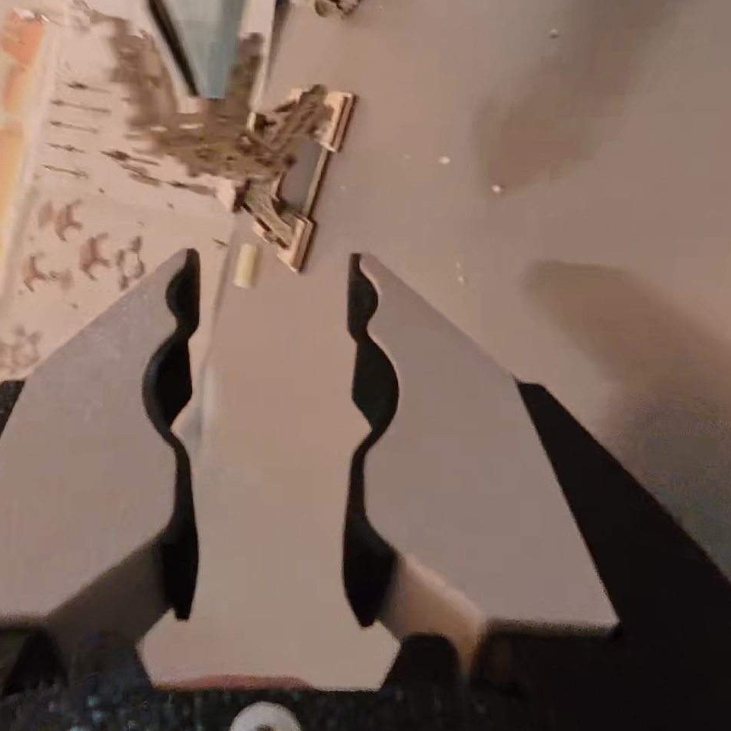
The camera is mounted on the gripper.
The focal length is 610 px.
which farther the small cream peg at (246, 267) vs the spot at (112, 546): The small cream peg at (246, 267)
camera depth of the spot at (443, 139): 19.9 cm
camera-nearest of the spot at (370, 395) and the spot at (603, 126): The spot at (370, 395)
the spot at (256, 565) distance from viewpoint: 28.6 cm
the spot at (703, 463) z distance from camera: 11.7 cm
the spot at (622, 589) z-depth: 7.3 cm
